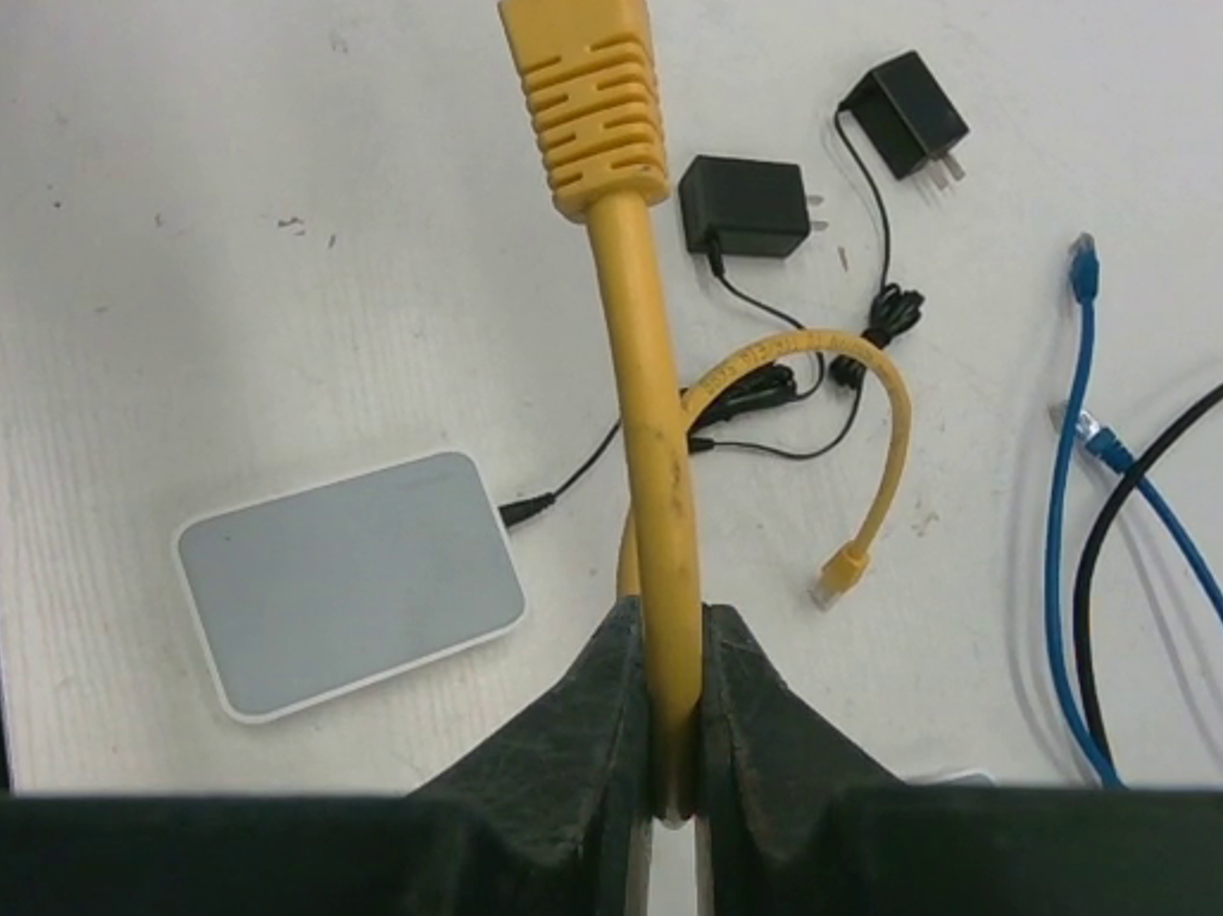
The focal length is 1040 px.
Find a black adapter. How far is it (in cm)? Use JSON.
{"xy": [900, 108], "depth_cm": 48.2}
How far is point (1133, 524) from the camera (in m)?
0.502
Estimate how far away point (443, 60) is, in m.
0.427
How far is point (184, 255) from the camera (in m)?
0.367
